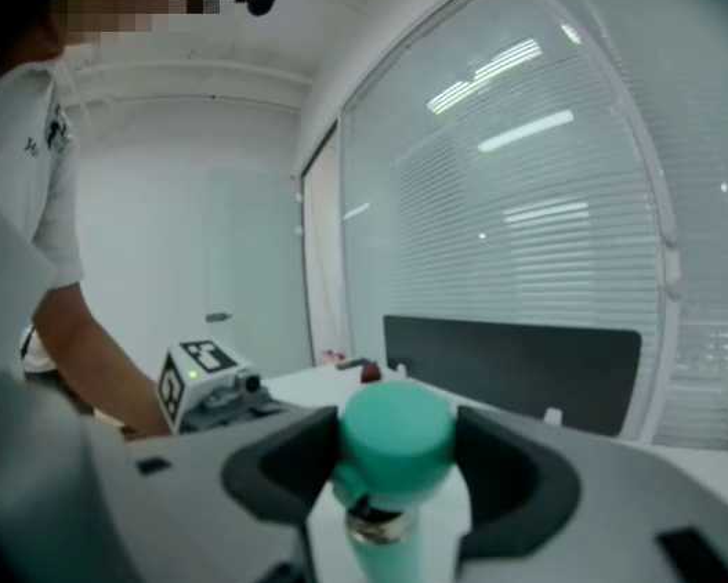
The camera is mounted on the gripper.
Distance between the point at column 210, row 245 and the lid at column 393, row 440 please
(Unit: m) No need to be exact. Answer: 2.13 meters
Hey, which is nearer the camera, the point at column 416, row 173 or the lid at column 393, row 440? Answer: the lid at column 393, row 440
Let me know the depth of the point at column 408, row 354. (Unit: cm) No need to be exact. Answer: 73 centimeters
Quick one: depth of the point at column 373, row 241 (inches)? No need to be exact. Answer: 38 inches
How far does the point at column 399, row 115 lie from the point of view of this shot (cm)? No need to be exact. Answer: 78 centimeters
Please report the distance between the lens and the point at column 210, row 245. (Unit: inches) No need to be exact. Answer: 65 inches
